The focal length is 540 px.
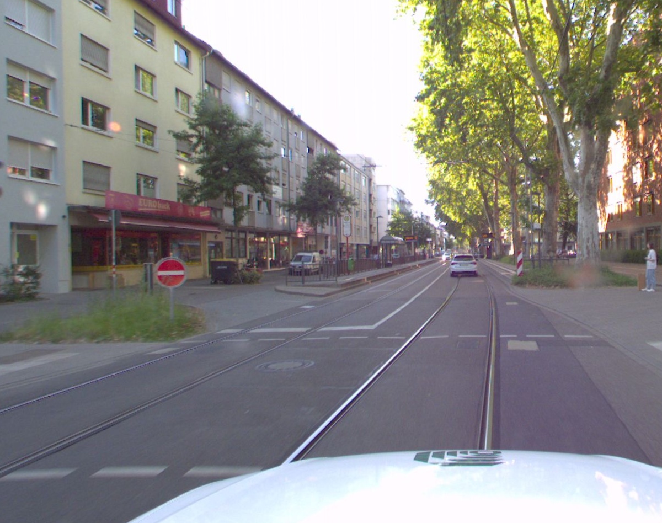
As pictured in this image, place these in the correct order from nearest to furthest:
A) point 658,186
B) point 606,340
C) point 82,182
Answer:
point 606,340 → point 82,182 → point 658,186

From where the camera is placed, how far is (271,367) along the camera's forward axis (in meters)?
7.73

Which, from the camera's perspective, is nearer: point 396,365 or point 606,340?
point 396,365

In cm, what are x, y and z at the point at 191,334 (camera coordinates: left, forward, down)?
(271, 1207, 147)

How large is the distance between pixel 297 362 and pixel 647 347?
5.44 metres

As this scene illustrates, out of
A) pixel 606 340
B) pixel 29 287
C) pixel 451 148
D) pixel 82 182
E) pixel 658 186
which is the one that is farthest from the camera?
pixel 451 148

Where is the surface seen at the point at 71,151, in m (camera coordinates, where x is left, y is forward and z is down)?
(10.65, 26.07, -4.73)

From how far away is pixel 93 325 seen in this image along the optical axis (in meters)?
12.1

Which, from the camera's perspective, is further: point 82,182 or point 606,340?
point 82,182

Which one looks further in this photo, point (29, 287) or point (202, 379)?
point (29, 287)

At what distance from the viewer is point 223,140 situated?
3158 cm

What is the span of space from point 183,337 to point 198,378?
4275 millimetres

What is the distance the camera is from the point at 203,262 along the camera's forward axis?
121 ft

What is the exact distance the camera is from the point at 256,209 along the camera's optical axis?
4570 centimetres

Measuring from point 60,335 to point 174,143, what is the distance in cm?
2411

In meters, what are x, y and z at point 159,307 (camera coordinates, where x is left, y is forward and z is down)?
(3.35, 12.21, 0.92)

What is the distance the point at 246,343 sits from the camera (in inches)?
398

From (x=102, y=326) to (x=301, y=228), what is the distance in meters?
40.4

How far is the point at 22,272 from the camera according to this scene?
21727 mm

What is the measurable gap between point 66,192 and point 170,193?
810 centimetres

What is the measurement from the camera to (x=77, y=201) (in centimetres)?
2631

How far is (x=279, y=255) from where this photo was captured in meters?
50.9

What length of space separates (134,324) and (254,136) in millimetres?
19836
